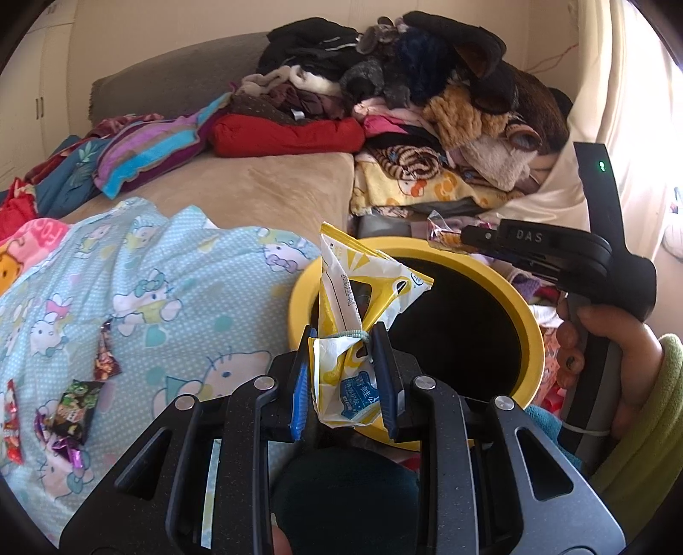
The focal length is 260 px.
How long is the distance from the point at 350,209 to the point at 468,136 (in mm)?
472

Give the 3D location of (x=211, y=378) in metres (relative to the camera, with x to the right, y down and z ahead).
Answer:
(-0.112, 0.092, 0.195)

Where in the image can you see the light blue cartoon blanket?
(150, 265)

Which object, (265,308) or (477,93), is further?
(477,93)

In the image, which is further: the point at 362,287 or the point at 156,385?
the point at 156,385

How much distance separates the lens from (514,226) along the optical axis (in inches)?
5.71

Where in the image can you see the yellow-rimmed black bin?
(504, 278)

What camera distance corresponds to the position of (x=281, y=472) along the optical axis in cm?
16.6

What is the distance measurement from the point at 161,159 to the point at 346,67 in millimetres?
678

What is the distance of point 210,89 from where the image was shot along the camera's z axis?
3.610ft

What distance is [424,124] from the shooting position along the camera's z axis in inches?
29.57

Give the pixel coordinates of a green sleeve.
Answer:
(651, 427)

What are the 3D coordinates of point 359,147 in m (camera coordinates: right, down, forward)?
(0.064, -0.445, 0.862)

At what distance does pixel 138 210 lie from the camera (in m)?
0.426

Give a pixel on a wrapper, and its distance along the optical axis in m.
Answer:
(440, 231), 0.233 m

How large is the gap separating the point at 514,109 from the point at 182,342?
1.044 m

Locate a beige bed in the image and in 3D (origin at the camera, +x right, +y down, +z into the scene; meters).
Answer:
[265, 192], at (-0.158, -0.165, 0.515)

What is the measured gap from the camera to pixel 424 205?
2.779 ft

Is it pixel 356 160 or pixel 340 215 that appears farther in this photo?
pixel 356 160

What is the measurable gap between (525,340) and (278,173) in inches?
24.13

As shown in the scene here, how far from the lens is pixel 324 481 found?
5.18 inches

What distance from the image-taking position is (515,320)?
0.843ft
